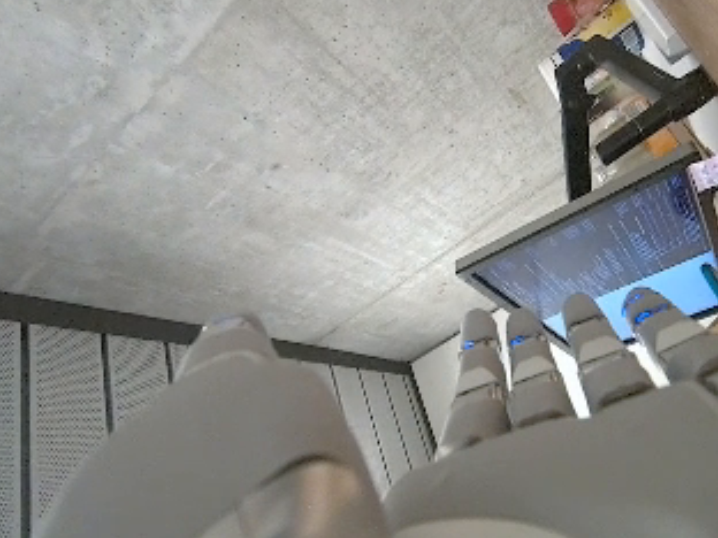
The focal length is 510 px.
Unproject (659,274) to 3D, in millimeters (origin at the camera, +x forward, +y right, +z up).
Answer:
(853, 542, -9)

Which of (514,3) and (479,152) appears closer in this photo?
(514,3)

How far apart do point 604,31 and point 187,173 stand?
0.988 meters

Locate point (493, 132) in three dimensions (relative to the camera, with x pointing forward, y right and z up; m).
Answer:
(1.460, 0.400, 0.365)

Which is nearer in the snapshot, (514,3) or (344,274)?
(514,3)

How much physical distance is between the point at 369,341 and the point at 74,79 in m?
1.602

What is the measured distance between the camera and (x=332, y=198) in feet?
4.996

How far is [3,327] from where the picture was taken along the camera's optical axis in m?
1.437

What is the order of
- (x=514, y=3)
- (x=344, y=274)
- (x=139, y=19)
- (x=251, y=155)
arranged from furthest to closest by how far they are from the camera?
1. (x=344, y=274)
2. (x=251, y=155)
3. (x=514, y=3)
4. (x=139, y=19)

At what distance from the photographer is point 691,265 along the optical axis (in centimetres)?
83.5

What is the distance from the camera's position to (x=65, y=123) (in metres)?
1.129

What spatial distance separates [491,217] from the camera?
5.985ft

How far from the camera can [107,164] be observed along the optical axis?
48.58 inches

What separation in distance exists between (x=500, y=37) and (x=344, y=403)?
151.3 cm

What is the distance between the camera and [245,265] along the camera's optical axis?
1674 mm

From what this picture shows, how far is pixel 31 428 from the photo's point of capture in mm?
1355

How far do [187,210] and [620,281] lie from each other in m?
1.077

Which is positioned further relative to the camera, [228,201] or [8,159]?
[228,201]

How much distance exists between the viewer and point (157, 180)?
1308 mm

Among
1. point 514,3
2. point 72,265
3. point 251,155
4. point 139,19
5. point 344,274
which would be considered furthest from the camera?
point 344,274

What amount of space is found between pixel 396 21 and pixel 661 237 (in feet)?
2.263

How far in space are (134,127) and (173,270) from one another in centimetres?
51.6

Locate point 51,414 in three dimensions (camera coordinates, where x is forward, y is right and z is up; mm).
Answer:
(1404, -767, -346)
